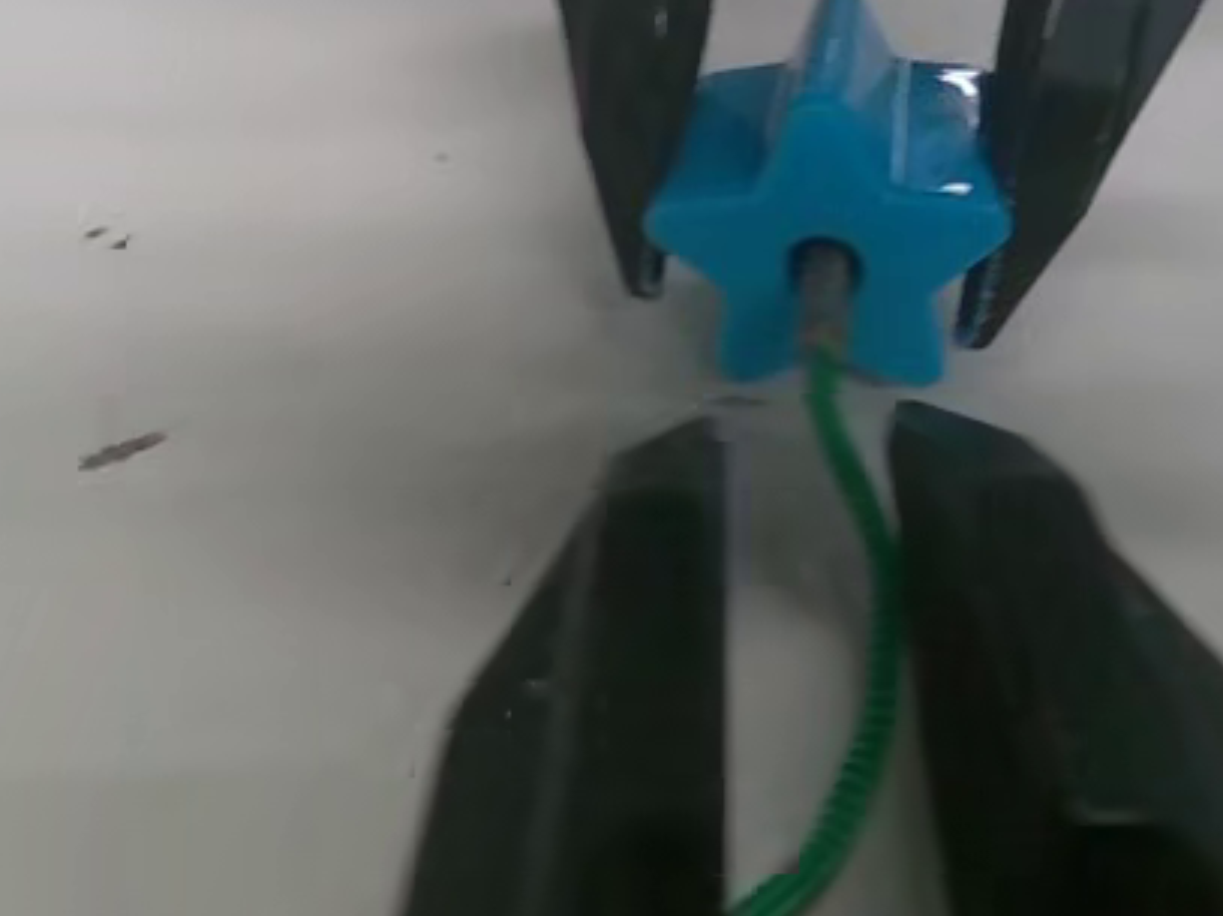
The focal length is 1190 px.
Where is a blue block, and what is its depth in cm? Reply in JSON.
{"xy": [845, 142], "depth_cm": 10.3}
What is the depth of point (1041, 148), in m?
0.11
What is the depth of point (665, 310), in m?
0.13
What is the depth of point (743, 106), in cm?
12.0
